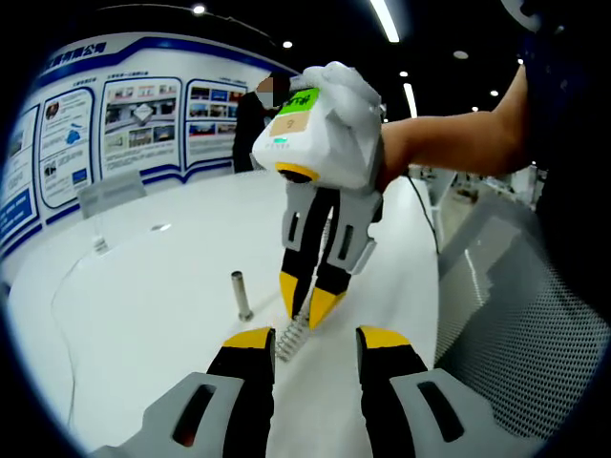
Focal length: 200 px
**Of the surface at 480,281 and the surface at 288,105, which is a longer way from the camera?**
surface at 480,281

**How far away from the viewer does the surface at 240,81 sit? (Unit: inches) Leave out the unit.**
78.0

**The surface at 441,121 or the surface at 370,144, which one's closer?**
surface at 370,144

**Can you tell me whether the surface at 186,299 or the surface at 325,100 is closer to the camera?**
surface at 325,100

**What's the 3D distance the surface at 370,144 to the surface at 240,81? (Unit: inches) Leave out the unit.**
113.0

